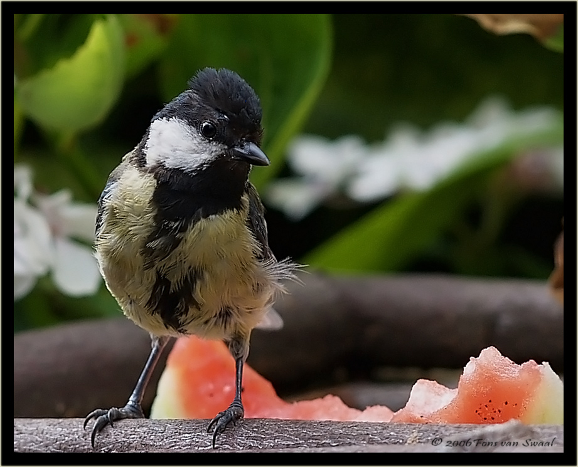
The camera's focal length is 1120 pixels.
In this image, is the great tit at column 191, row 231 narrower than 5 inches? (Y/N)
Y
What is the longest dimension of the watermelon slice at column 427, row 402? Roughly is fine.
Roughly 5 inches at its longest.
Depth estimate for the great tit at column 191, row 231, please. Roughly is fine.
About 13 inches from the camera.
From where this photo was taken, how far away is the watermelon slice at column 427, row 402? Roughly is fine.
13 inches or so.
